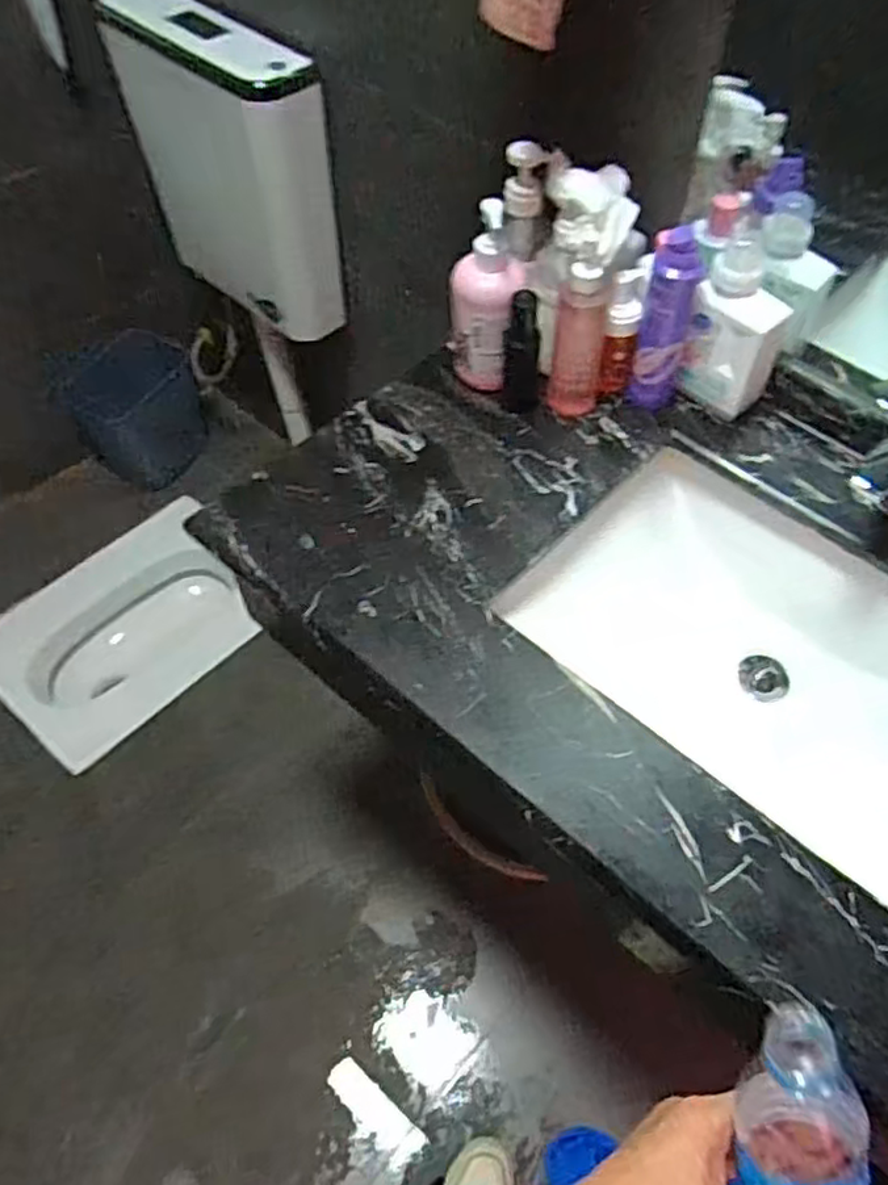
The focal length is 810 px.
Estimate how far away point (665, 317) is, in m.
0.769
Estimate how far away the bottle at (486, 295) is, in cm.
78.5
